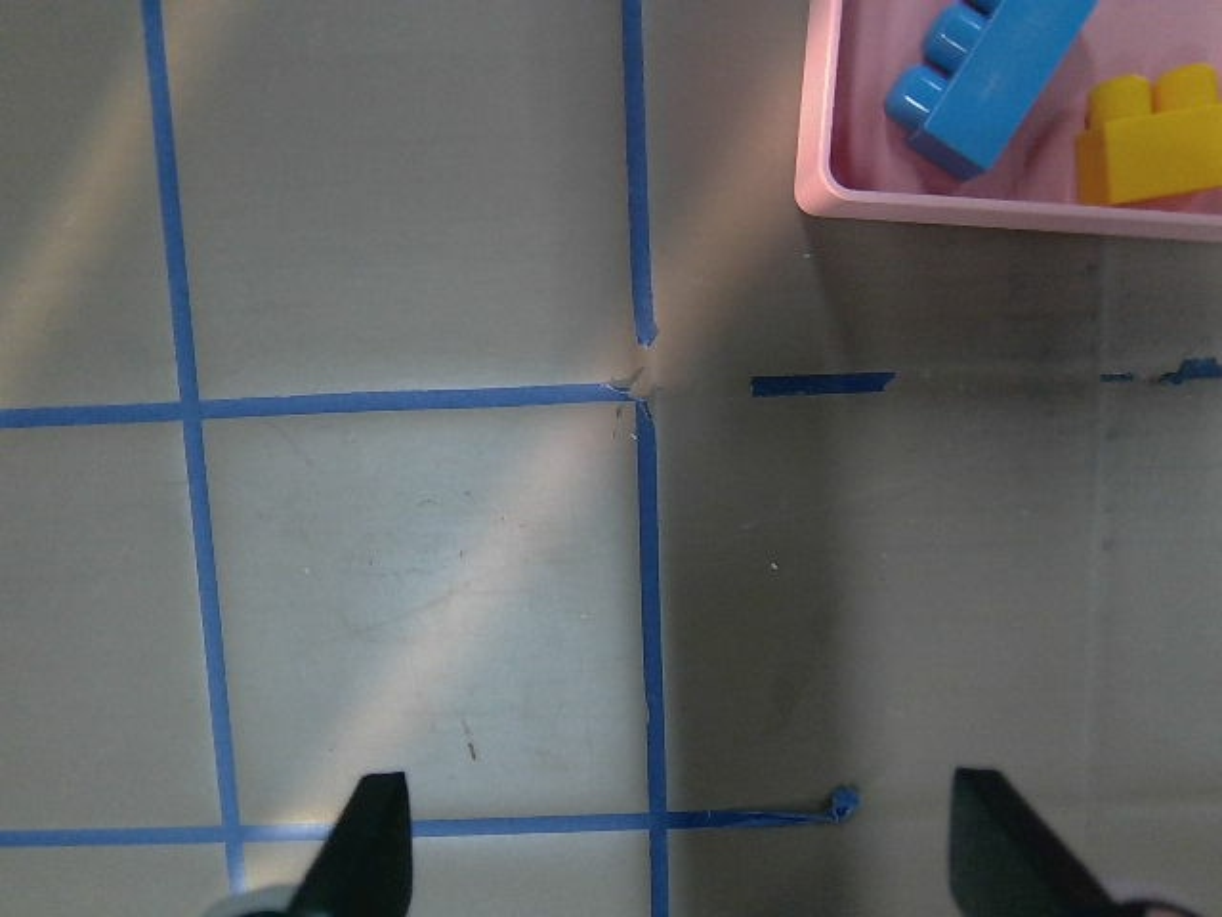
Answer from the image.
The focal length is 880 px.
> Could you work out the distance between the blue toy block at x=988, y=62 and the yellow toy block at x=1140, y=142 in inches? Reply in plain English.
Straight-line distance, the blue toy block at x=988, y=62 to the yellow toy block at x=1140, y=142: 3.3 inches.
